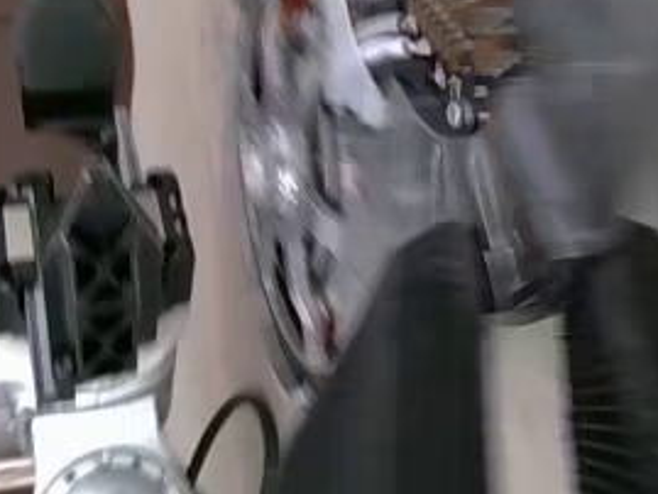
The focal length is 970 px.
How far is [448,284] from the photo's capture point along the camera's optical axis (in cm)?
8.0

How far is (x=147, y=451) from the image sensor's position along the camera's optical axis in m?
0.35

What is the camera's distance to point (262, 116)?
198mm

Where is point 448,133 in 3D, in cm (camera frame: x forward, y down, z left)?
(10.5, -1.3, -1.3)

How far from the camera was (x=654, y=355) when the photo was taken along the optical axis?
2.78 inches

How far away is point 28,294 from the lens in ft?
1.01

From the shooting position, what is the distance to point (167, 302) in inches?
13.07

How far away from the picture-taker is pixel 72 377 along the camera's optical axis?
1.048 feet

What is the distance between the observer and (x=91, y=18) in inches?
12.12

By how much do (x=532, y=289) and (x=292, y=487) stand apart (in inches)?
1.33

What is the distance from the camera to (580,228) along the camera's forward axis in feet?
0.30

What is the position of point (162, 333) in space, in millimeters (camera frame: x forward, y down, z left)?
(334, 28, 55)

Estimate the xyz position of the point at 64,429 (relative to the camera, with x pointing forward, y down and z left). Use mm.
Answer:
(336, 60, 87)
